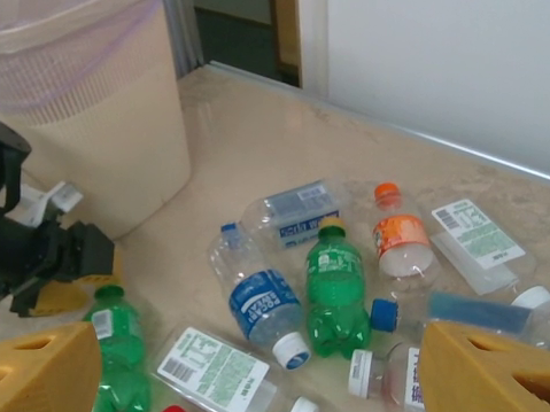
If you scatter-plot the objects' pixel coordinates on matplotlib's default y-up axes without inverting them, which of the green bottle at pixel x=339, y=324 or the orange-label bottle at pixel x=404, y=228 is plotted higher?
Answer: the green bottle
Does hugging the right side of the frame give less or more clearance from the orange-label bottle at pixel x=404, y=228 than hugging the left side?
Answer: less
